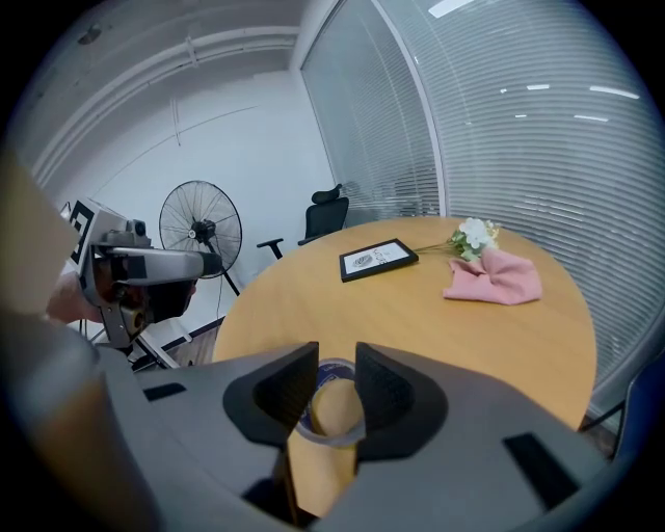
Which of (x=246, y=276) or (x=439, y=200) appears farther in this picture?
(x=246, y=276)

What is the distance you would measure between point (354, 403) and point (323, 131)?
172.0 centimetres

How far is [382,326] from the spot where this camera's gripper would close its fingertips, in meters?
0.16

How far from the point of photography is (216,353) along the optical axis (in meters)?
0.26

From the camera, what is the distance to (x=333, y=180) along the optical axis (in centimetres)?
144.4

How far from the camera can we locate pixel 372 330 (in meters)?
0.24

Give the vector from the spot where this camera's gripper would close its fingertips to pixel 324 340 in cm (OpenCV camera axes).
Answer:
(-1.1, 6.9, 14.2)

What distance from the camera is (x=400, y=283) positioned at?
326mm

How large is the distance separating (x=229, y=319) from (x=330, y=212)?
1.13 meters

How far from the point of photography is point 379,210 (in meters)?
1.08

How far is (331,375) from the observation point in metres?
0.17

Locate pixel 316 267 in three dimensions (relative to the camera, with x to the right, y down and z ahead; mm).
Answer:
(-62, 0, 509)

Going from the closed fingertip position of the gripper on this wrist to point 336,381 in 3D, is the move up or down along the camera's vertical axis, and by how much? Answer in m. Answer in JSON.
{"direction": "down", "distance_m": 0.096}

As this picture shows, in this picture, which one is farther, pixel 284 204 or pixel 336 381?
pixel 284 204

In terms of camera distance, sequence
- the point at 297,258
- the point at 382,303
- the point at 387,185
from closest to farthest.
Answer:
the point at 382,303 < the point at 297,258 < the point at 387,185

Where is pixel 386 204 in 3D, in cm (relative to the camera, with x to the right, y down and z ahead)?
(34.2, -43.0, 99.4)

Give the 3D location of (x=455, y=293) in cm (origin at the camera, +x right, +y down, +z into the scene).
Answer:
(21.2, 4.6, 23.6)

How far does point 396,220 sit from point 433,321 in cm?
64.4

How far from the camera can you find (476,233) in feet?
0.88

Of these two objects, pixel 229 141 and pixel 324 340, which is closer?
pixel 324 340

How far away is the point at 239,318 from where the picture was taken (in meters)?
0.36

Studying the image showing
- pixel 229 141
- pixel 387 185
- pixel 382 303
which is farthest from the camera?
pixel 229 141

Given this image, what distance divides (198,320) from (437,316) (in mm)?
2195

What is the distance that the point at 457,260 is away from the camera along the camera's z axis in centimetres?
30.4

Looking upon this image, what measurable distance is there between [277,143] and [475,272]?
67.57 inches

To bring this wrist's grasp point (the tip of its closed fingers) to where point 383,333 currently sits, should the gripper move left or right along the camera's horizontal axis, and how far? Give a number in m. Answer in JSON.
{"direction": "right", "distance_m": 0.083}

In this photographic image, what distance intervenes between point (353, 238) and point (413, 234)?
246 millimetres
